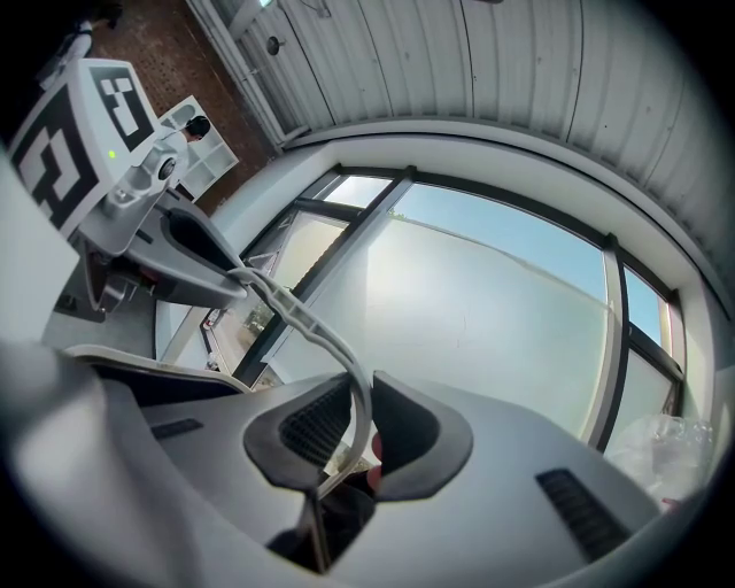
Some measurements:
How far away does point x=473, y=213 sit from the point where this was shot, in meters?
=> It's 1.020 meters away.
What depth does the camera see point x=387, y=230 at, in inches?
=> That's 44.5 inches.
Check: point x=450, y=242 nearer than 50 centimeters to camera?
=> no
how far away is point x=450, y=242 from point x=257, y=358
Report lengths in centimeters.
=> Best guess: 129.4 centimeters.
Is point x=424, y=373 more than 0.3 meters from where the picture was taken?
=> yes
